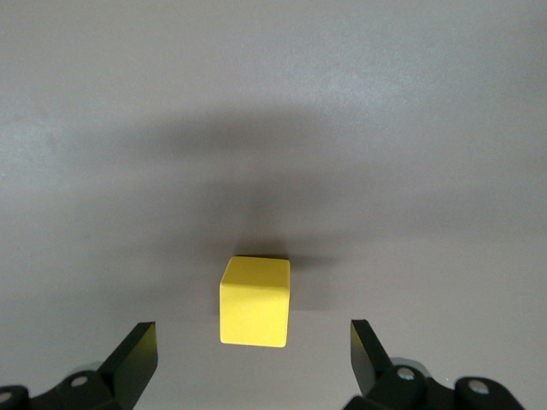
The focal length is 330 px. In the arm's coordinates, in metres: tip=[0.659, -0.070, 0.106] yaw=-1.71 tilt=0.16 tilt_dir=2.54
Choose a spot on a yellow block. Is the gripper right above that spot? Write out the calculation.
Yellow block: pixel (255, 284)
Going straight down, the gripper lands at: (270, 244)
Gap right in the image ≈ -0.007 m
Gap up in the image ≈ -0.013 m
Image right, in the arm's axes = (cos(yaw), sin(yaw)) = (cos(-1.71), sin(-1.71)) = (-0.139, -0.990)
Image up, in the arm's axes = (-sin(yaw), cos(yaw)) = (0.990, -0.139)
Move = gap right · image right + gap up · image up = -0.007 · (-0.139, -0.990) + (-0.013) · (0.990, -0.139) = (-0.012, 0.009) m
New position = tip + move = (0.659, -0.070) + (-0.012, 0.009) = (0.647, -0.061) m
Length of the move = √((-0.012)² + 0.009²) = 0.015 m
Lined up (within 0.02 m)? 0.015 < 0.02, so yes
